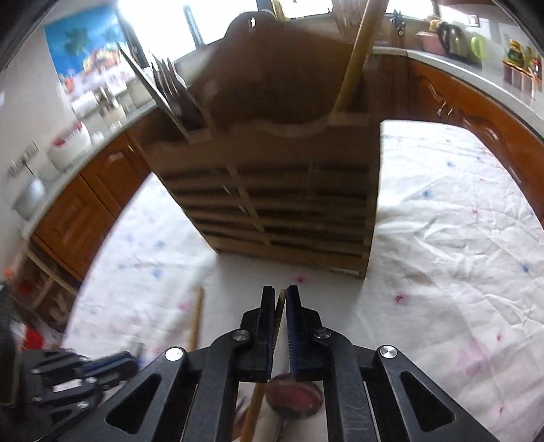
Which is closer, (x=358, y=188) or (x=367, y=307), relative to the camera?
(x=358, y=188)

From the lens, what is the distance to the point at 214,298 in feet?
0.547

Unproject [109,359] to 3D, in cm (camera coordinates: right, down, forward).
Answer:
(-13.7, 11.1, 11.3)

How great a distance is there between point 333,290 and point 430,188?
0.154 m

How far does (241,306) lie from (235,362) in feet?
0.327

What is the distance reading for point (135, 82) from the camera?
1.168 m

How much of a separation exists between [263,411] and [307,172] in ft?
0.477

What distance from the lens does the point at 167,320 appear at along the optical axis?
162mm

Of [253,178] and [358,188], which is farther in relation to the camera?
[253,178]

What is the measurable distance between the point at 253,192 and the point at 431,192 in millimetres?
181

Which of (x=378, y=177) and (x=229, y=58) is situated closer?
(x=378, y=177)

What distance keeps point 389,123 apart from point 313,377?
1.191 feet

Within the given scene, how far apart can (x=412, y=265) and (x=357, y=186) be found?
0.091 metres

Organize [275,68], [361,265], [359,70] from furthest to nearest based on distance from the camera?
1. [361,265]
2. [275,68]
3. [359,70]

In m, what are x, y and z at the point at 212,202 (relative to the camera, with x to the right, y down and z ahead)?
(-0.042, -0.013, 0.151)

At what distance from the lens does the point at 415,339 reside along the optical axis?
10.2 cm

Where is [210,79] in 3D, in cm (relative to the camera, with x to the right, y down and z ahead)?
(-4.6, -10.8, 13.4)

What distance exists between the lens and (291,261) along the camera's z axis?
17.1 cm

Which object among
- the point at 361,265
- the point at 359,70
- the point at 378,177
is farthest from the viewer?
the point at 361,265

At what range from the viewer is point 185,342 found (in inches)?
5.69

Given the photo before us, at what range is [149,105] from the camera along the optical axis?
1058mm

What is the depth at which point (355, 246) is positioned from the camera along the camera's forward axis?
5.10 inches

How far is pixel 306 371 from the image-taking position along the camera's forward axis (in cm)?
5.7
